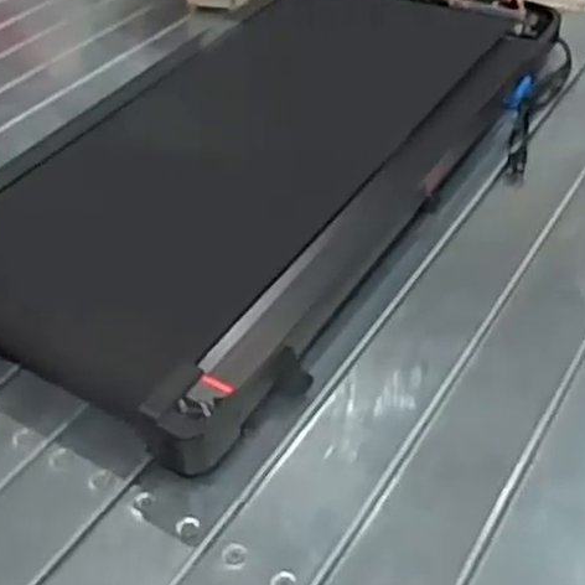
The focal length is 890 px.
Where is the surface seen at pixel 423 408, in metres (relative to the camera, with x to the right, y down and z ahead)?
(0.130, 0.116, 0.911)

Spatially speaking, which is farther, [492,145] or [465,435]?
[492,145]

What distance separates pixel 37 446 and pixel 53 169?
0.387 metres

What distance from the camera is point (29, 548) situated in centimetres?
79.1

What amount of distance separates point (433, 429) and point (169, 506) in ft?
0.873

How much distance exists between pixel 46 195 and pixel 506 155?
648 millimetres

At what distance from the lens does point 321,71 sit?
1310 millimetres

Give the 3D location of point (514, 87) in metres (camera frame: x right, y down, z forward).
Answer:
(0.348, -0.322, 1.400)

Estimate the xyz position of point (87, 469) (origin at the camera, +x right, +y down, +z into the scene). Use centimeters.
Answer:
(-20.1, 17.2, 87.1)

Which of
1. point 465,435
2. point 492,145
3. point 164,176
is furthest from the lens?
point 492,145

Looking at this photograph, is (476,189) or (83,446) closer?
(83,446)

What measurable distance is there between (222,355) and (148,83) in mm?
559

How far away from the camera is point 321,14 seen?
1.494 m

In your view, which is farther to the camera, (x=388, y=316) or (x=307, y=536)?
(x=388, y=316)

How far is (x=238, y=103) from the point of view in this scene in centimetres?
124.8

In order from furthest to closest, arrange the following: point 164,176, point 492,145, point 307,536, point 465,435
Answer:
point 492,145
point 164,176
point 465,435
point 307,536

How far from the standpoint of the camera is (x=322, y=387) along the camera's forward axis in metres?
0.939

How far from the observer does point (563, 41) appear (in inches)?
60.26

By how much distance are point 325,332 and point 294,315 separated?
0.208 feet

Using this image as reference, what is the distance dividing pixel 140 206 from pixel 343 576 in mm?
571

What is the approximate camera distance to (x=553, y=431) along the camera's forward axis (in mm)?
894

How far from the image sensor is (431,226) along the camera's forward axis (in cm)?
116.2

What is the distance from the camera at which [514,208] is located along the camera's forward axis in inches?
47.63
